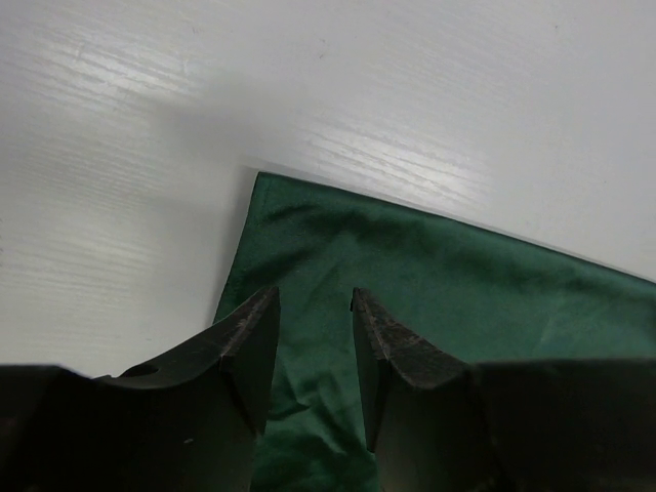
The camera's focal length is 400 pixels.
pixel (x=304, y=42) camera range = 197 millimeters
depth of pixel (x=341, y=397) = 257 millimeters
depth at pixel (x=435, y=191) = 242 millimeters
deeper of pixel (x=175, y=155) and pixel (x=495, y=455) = Pixel (x=175, y=155)
